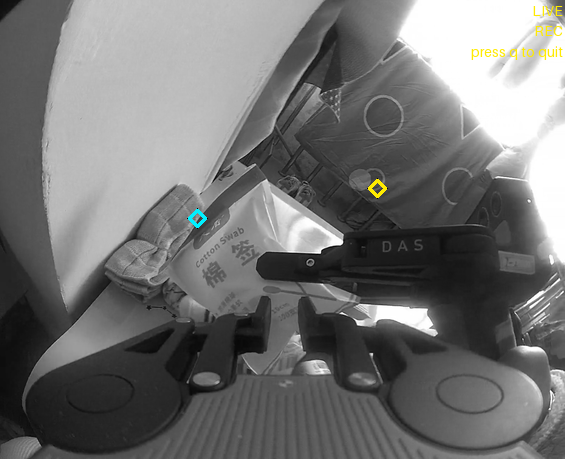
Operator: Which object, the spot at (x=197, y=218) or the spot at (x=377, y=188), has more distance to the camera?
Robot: The farther one is the spot at (x=377, y=188).
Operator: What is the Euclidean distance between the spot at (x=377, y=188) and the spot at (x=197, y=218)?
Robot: Estimated: 50.9 inches.
